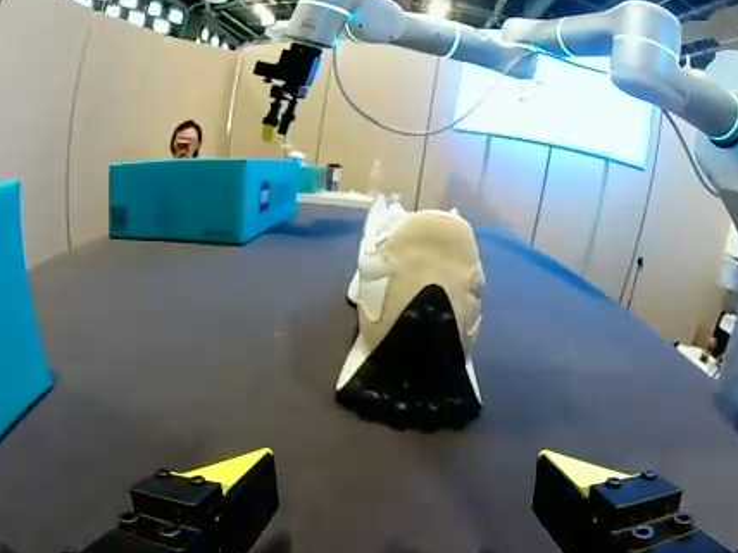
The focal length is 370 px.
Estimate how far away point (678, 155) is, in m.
1.881
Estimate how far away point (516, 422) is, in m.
0.229
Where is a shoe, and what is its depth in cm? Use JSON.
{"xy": [406, 378], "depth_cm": 20.6}
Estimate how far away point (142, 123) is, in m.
1.723
